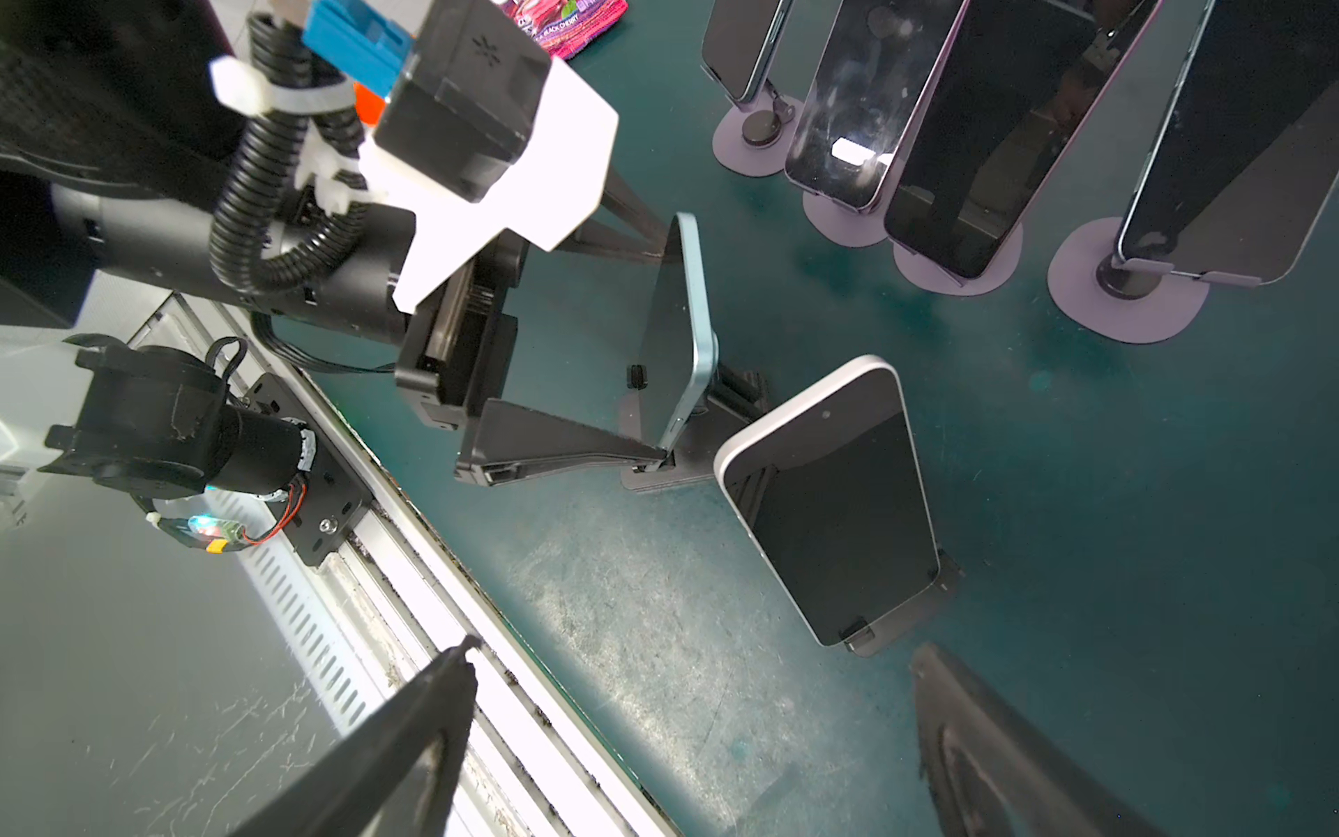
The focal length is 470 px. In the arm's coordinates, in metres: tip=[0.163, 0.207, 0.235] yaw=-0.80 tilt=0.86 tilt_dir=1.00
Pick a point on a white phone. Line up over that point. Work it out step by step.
White phone: at (820, 469)
Going straight down, the gripper lands at: (778, 621)
Offset right in the image ~ 0.031 m
Offset up in the image ~ 0.055 m
Image right, in the arm's axes = (cos(yaw), sin(yaw)) = (cos(-0.80), sin(-0.80)) = (0.697, -0.717)
Image up, in the arm's axes = (-sin(yaw), cos(yaw)) = (0.717, 0.697)
Move = offset right * image right + offset up * image up = 0.031 * (0.697, -0.717) + 0.055 * (0.717, 0.697) = (0.061, 0.016) m
New position = tip + move = (0.163, 0.207) + (0.061, 0.016) = (0.224, 0.223) m
Length of the move = sqrt(0.061**2 + 0.016**2) = 0.063 m
Already lined up (within 0.02 m)? 0.063 >= 0.02, so no
